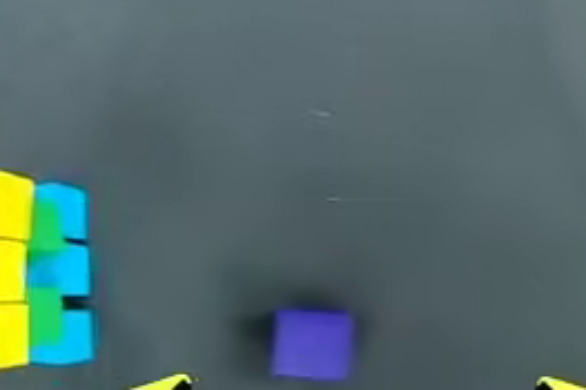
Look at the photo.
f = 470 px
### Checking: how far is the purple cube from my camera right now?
7.8 inches

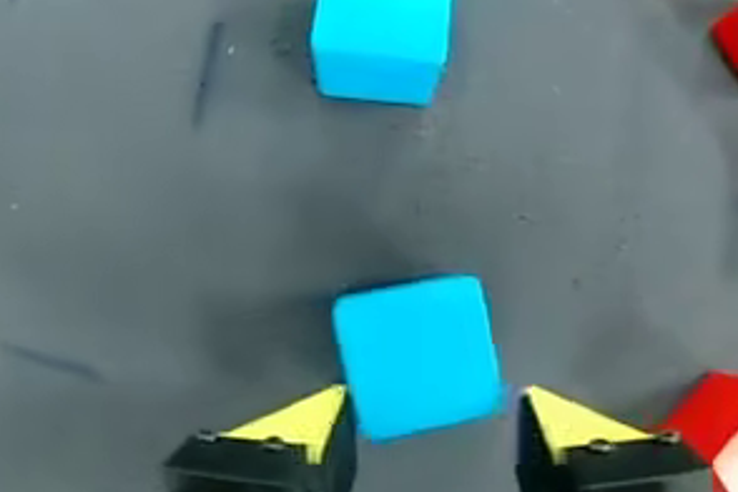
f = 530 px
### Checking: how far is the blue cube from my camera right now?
4.1 inches

